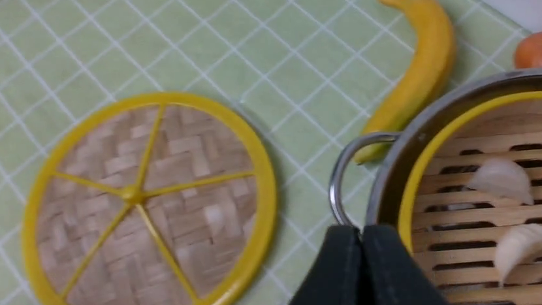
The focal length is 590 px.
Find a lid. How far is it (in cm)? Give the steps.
Location: (149, 222)
Edge pixels: (25, 219), (275, 211)
Apparent size = sqrt((275 - 25)**2 + (219 - 211)**2) = 250 px
Physical size ~ 20.5 cm
Distance from the camera = focal length * physical size / apparent size = 590 * 20.5 / 250 = 48.4 cm
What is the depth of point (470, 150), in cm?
44.1
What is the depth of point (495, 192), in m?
0.427
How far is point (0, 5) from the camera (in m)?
0.636
